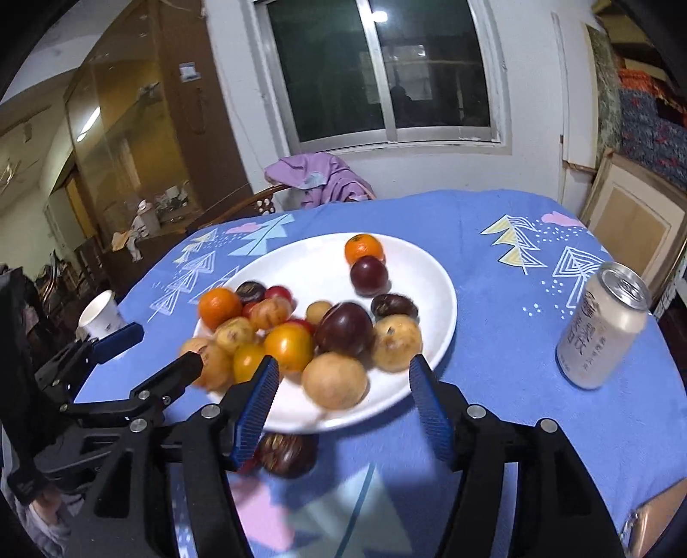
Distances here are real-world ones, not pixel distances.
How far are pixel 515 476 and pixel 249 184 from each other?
159.5 centimetres

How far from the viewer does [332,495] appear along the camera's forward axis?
0.455 feet

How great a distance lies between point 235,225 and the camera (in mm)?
560

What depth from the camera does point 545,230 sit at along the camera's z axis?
1.002ft

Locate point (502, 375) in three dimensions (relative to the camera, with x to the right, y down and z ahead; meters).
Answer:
(0.128, 0.067, 0.181)

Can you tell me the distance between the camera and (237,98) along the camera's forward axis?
40.54 inches

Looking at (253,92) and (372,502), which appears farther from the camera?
(253,92)

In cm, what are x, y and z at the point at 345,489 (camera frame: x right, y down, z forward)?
(0.0, 13.1, 14.1)

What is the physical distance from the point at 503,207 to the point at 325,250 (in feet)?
1.03

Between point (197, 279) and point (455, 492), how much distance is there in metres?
0.46

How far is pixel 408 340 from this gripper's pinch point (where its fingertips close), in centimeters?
7.1

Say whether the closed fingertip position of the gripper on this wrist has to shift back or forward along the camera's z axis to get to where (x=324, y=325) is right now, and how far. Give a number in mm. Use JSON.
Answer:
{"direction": "forward", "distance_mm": 55}

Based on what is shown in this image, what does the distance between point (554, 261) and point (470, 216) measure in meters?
0.16

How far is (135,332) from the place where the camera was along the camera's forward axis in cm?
17.6

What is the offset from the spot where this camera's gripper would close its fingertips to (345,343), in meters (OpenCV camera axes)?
(-0.001, -0.002, 0.048)

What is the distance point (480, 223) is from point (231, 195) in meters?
1.24

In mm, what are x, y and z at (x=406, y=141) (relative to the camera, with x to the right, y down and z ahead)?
(308, -760, 1144)

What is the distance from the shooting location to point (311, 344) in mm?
194

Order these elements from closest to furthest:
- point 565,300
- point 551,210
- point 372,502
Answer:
point 372,502, point 565,300, point 551,210

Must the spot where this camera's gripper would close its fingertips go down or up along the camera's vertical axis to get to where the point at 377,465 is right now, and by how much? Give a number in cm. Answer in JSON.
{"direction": "down", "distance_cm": 8.1}

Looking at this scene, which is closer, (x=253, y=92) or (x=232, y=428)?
(x=232, y=428)

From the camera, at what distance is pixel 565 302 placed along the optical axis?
0.21 metres

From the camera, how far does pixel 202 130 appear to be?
3.089ft

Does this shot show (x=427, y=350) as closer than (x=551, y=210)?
Yes

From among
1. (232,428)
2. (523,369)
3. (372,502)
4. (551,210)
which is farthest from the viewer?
(551,210)

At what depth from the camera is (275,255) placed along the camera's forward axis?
33.7 cm

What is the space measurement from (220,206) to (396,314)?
121.4cm
